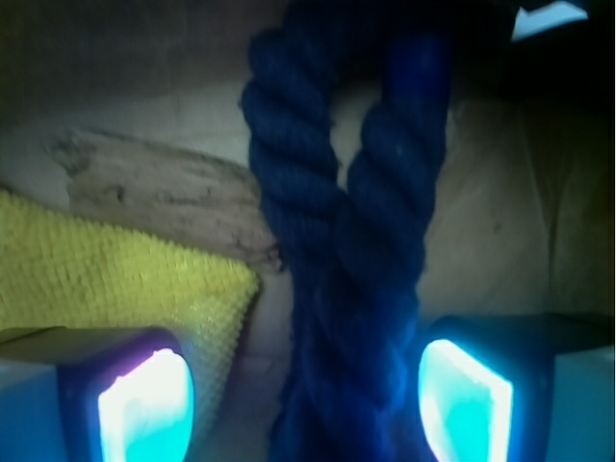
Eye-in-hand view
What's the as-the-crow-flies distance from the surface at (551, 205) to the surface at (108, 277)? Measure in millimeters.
111 mm

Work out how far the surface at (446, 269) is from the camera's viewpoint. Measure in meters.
0.078 m

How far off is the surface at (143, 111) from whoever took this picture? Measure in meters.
0.073 m

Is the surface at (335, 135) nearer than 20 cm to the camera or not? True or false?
true

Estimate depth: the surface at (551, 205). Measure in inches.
3.1 in

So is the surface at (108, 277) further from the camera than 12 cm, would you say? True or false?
false

